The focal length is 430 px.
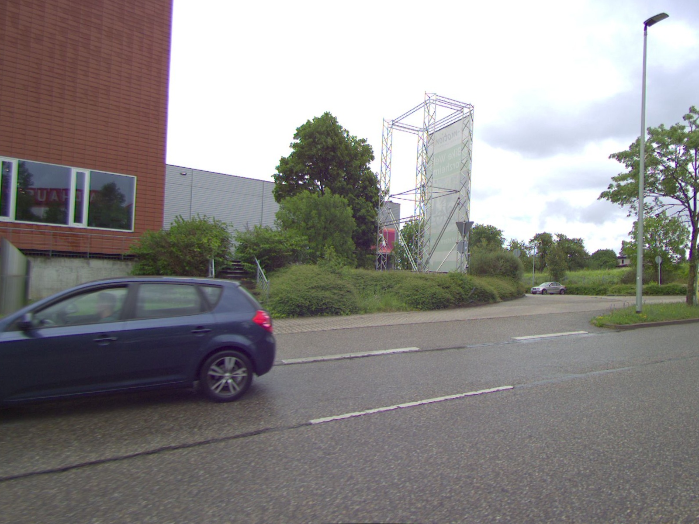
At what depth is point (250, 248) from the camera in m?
17.9

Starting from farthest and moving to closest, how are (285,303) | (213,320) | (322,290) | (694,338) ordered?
(322,290) → (694,338) → (285,303) → (213,320)

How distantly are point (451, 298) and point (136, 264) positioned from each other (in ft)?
43.1

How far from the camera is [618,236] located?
38651 millimetres

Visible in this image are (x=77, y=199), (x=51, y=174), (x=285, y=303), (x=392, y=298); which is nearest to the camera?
(x=285, y=303)

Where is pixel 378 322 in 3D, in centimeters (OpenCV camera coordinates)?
(81, 165, 1206)

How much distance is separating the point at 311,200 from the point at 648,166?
628 inches

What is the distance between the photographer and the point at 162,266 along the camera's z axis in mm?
17417

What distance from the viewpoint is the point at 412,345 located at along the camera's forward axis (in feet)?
29.6

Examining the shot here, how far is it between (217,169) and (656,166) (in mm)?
43712

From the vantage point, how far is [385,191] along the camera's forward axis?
80.3 ft

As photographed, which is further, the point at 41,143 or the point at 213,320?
the point at 41,143

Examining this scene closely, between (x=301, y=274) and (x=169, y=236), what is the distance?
578cm

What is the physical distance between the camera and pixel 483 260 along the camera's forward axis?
2582 cm

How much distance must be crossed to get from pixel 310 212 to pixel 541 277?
42.3 meters

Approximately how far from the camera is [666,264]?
35842 millimetres

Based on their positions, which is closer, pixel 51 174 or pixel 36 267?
pixel 36 267

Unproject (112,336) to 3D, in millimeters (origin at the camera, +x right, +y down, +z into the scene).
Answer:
(-2553, 771, 4819)

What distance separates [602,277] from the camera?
45.7 meters

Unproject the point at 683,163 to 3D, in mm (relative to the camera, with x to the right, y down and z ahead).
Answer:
(14200, -4038, 17498)

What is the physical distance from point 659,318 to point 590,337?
19.4 ft

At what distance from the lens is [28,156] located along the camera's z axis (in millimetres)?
19042

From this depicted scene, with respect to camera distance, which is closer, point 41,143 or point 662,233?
point 41,143
